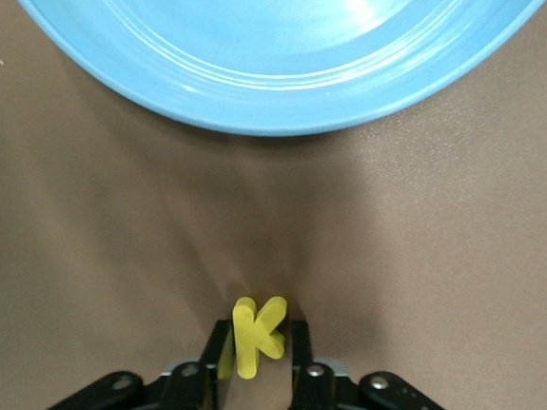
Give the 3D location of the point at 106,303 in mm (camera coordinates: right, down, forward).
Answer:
(-74, 44, 164)

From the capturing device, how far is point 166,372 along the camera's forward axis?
0.419 ft

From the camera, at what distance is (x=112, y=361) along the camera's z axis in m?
0.169

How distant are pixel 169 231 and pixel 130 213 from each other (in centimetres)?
1.8

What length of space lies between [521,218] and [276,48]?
11.4 centimetres

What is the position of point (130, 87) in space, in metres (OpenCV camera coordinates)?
(-0.046, -0.038, 0.119)

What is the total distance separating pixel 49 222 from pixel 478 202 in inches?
6.95

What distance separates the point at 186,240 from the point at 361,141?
81 mm

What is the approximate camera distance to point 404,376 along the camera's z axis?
0.156 metres

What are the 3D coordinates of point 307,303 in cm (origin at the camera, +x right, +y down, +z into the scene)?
(1.4, 4.2, 15.5)

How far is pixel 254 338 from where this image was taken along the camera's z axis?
0.149m

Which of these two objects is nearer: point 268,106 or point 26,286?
point 268,106

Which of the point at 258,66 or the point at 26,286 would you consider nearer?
the point at 258,66

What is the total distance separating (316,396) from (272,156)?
8.5cm

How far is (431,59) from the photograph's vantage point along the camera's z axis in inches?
4.56

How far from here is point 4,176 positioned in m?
0.158

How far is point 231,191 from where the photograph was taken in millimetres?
149

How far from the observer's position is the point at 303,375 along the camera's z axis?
0.115 m

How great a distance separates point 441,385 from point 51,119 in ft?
0.649

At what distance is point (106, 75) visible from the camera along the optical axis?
11.8 centimetres

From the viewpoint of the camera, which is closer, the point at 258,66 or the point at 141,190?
the point at 258,66
